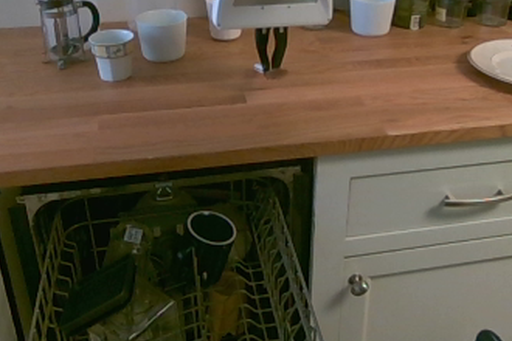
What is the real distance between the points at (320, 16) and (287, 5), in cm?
6.1
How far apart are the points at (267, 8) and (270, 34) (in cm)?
5.1
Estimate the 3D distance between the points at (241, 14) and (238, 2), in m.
0.021
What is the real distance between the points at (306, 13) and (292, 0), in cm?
3.3
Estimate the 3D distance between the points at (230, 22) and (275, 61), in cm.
11.2
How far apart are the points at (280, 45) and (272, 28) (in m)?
0.032
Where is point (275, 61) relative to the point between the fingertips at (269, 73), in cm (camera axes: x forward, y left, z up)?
-2.1, -1.0, 2.1
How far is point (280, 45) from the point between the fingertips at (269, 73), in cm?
6.0
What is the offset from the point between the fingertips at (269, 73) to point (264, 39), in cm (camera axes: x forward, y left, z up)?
-4.4, 0.9, 5.6
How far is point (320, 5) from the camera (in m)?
1.036
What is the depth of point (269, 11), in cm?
102.2
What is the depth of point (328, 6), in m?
1.037
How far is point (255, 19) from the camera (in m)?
1.022
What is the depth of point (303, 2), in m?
1.030
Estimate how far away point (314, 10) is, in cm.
103.8
